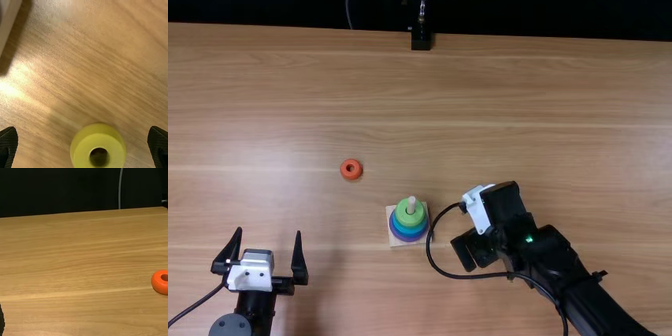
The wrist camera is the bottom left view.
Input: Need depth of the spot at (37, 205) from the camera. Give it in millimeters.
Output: 692 mm.
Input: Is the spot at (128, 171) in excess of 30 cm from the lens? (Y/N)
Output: Y
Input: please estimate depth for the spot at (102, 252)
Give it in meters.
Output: Looks like 0.408 m.
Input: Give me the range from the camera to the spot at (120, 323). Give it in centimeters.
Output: About 25.8 cm.
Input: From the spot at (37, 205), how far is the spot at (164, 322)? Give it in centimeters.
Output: Somewhere around 57.8 cm.
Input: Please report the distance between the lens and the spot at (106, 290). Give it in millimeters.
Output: I'd say 312 mm.
